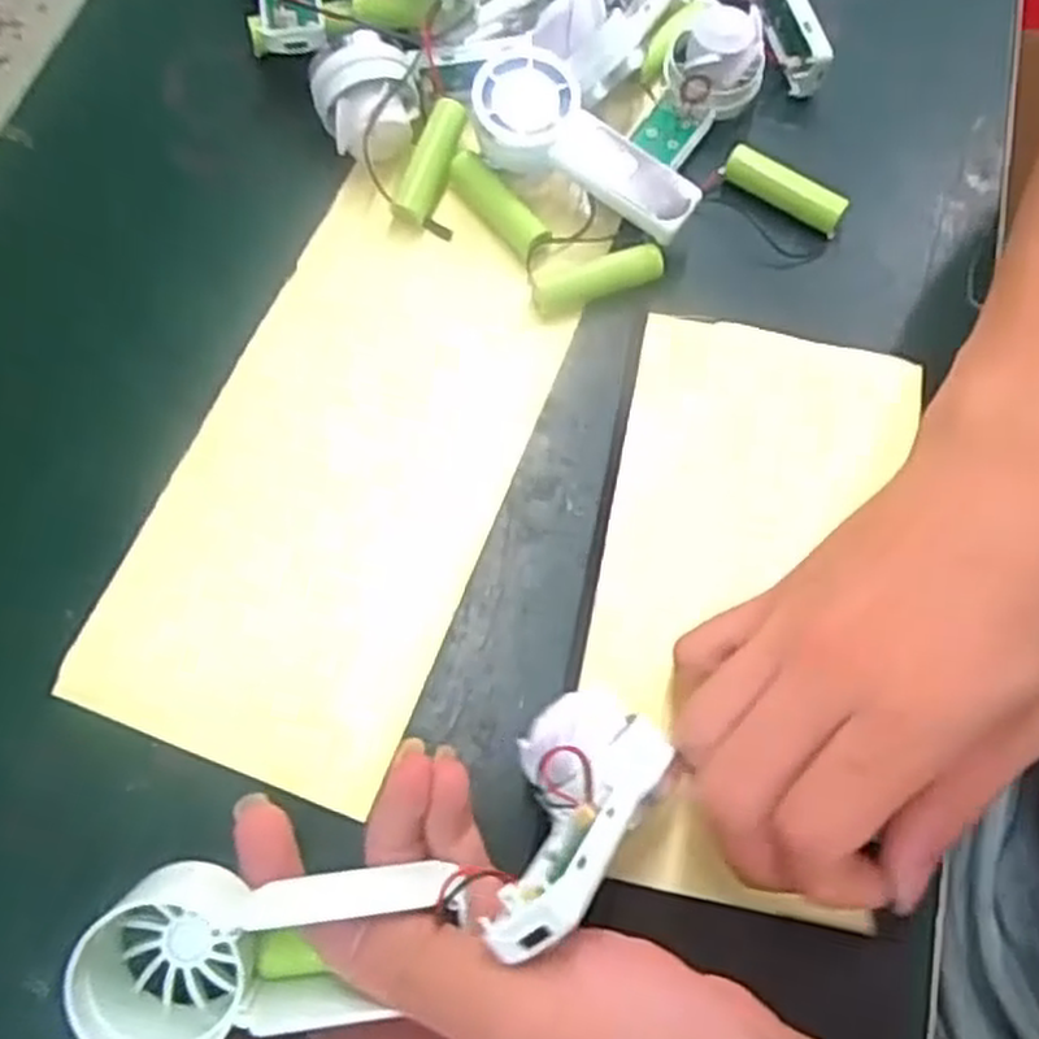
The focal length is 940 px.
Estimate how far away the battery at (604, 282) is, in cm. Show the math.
Endpoints: (532, 300), (663, 256)
Actual size ≈ 5.2 cm
Size in the image = √((663 - 532)² + (300 - 256)²) = 138 px
Depth = focal length · actual size / size in the image = 940 · 5.2 / 138 = 35.4 cm
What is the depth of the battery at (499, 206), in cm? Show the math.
Endpoints: (452, 159), (537, 247)
Actual size ≈ 4.8 cm
Size in the image = √((537 - 452)² + (247 - 159)²) = 122 px
Depth = focal length · actual size / size in the image = 940 · 4.8 / 122 = 37.0 cm
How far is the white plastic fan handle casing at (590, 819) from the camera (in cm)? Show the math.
Endpoints: (623, 704), (486, 943)
Actual size ≈ 7.1 cm
Size in the image = √((623 - 486)² + (943 - 704)²) = 275 px
Depth = focal length · actual size / size in the image = 940 · 7.1 / 275 = 24.3 cm
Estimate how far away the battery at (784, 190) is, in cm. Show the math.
Endpoints: (727, 158), (841, 220)
Actual size ≈ 5.2 cm
Size in the image = √((841 - 727)² + (220 - 158)²) = 130 px
Depth = focal length · actual size / size in the image = 940 · 5.2 / 130 = 37.6 cm
